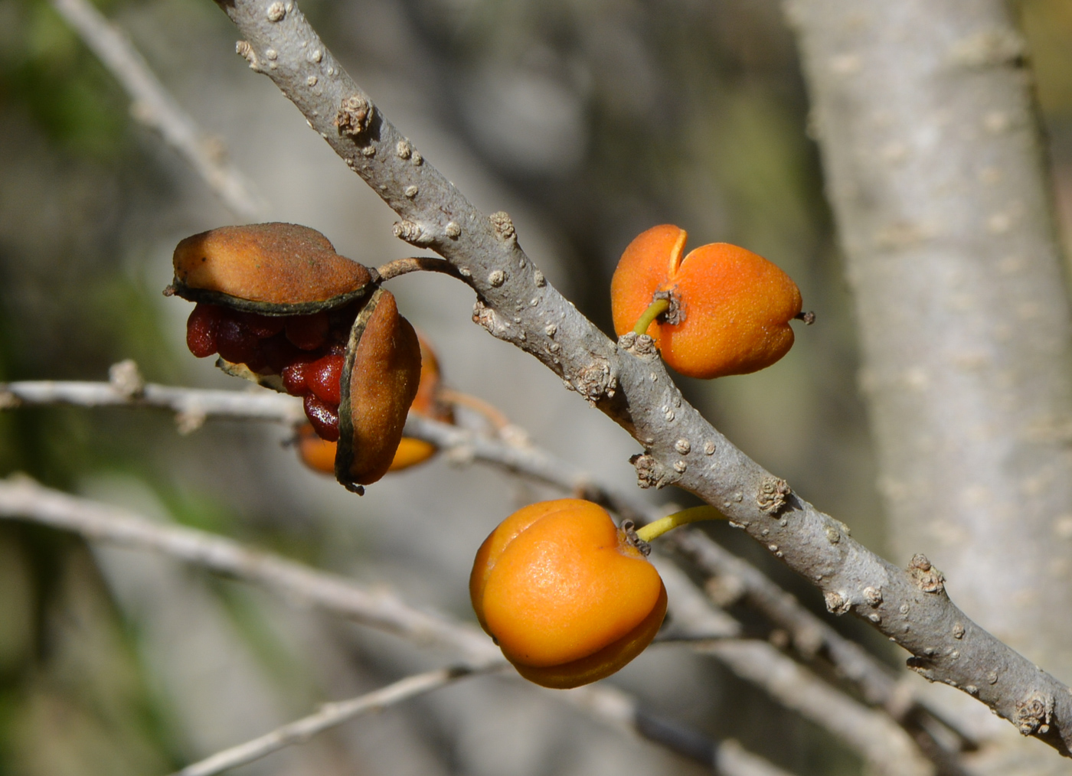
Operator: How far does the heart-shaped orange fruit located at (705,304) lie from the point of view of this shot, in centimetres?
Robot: Roughly 10 cm.
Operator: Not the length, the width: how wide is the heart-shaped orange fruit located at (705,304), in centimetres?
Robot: Roughly 1 cm.
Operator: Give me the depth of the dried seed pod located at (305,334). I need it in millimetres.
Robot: Roughly 95 mm.
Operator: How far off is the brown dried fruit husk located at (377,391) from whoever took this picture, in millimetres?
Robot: Roughly 91 mm.
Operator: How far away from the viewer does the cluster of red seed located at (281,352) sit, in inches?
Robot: Roughly 4 in.
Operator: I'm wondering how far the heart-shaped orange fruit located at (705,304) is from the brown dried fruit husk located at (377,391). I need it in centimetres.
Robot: Roughly 3 cm.
